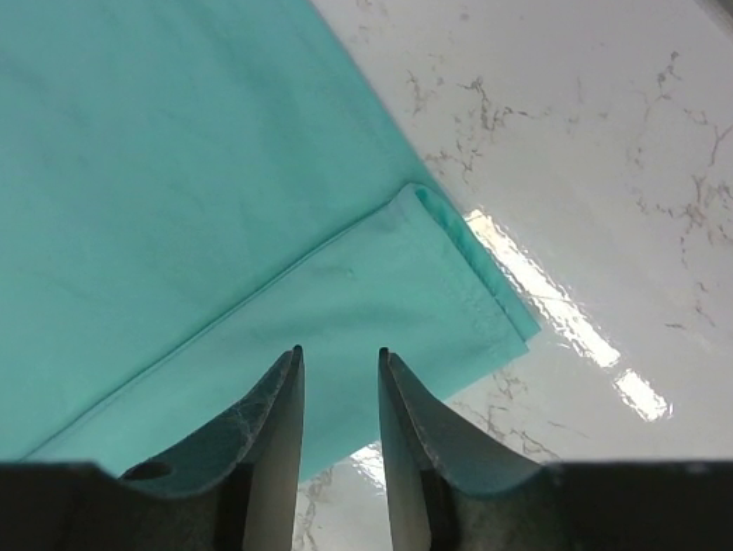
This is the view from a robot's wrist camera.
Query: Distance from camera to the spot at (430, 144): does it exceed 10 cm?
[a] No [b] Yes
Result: b
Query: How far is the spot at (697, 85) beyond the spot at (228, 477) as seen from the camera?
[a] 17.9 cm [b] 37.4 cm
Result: a
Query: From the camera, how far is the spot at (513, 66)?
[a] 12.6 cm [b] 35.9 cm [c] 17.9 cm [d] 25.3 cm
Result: d
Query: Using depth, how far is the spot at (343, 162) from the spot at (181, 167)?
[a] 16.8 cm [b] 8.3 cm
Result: b
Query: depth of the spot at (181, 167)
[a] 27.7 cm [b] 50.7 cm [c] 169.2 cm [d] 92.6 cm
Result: a
